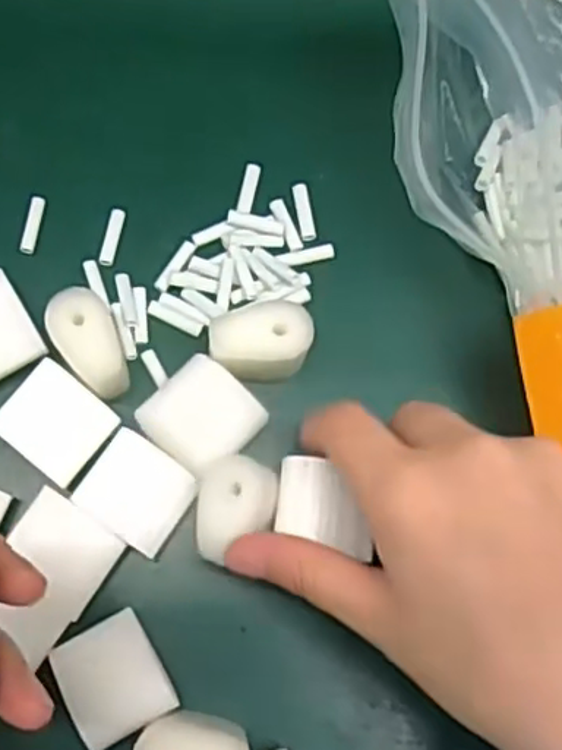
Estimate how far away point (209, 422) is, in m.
0.300
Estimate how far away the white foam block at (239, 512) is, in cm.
29.0
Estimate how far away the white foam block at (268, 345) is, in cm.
31.3
